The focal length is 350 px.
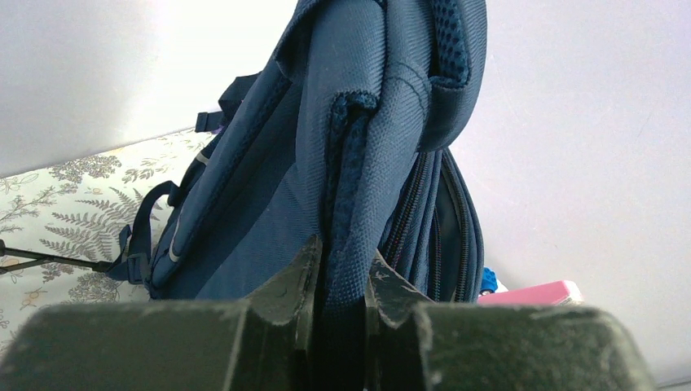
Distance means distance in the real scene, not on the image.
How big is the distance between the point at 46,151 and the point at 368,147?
515mm

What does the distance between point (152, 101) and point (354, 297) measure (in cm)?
53.6

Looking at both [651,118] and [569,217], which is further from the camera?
[569,217]

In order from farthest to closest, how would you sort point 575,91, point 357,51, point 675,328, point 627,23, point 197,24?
1. point 675,328
2. point 575,91
3. point 627,23
4. point 197,24
5. point 357,51

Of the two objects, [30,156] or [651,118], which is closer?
[30,156]

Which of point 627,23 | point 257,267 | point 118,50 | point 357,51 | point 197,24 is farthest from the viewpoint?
point 627,23

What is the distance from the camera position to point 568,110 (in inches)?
26.24

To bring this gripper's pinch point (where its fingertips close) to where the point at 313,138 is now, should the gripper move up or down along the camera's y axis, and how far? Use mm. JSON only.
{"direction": "up", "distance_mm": 37}

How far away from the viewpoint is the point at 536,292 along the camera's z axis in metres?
0.603

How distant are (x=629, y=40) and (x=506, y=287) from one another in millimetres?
575

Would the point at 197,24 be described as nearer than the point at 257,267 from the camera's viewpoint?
No

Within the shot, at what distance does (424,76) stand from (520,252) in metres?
0.830

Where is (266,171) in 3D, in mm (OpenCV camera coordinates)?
(-40, -14, 175)

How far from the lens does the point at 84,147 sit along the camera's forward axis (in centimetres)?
47.5

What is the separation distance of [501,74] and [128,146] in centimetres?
68.8

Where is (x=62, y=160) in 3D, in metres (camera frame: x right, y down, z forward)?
(-0.382, -0.051, 0.464)

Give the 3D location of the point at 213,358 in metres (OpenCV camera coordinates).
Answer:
(-0.013, 0.015, 0.032)

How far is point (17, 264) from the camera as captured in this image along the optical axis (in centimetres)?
35.2

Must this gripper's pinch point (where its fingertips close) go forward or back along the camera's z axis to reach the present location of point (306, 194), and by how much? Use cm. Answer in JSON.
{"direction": "back", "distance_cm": 3.8}

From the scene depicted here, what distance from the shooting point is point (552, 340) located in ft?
0.105

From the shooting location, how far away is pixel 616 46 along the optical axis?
596mm

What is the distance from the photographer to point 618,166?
660 mm

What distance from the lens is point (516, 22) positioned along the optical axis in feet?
2.150

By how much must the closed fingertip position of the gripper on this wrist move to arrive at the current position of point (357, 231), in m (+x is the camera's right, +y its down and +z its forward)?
(0.005, -0.010, -0.053)

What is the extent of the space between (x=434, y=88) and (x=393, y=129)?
0.022 metres

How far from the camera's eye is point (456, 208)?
18.7cm

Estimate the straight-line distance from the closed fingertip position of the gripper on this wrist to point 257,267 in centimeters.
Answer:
4.0
